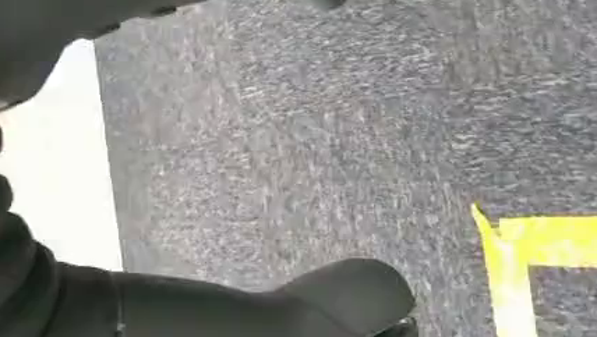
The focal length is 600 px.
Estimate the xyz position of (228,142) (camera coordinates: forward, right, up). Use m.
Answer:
(1.259, -0.134, 0.054)

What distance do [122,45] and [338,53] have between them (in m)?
0.77

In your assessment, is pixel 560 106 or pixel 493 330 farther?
pixel 493 330

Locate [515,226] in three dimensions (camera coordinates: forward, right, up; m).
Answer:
(0.757, 0.283, -0.077)

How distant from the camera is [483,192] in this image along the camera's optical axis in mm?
789

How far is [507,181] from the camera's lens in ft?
2.48

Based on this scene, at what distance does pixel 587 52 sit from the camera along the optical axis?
0.63 m

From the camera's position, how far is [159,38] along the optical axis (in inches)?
55.21

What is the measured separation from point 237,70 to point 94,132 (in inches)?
27.70

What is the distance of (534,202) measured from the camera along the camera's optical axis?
0.73 meters

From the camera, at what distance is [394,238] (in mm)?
938

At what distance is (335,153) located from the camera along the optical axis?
3.313 ft

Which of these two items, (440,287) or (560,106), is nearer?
(560,106)

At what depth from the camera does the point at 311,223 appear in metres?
1.09

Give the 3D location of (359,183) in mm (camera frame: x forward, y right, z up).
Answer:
(976, 100, -23)

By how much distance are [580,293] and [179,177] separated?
96.1 centimetres

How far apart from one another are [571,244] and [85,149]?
1367mm

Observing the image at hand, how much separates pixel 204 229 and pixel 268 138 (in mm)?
338

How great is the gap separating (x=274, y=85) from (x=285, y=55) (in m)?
0.07

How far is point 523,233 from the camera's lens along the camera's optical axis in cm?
74.9

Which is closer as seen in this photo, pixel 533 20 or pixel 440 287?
pixel 533 20
